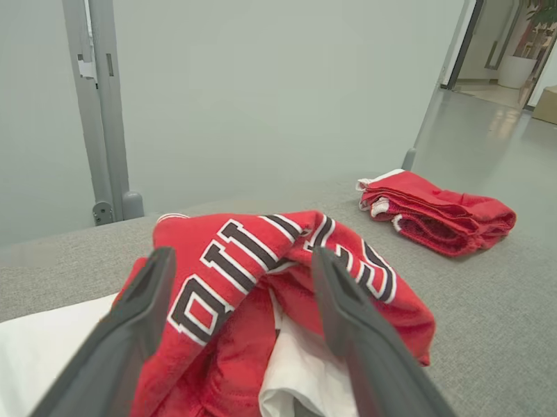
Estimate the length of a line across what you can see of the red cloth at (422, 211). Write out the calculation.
Real size: about 17.2 cm
Opposite edges: (363, 193), (502, 237)
Size in the image = sqrt((502 - 363)^2 + (237 - 193)^2) = 146 px
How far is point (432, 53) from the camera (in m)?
0.968
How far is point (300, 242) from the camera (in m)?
0.172
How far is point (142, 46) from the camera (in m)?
0.587
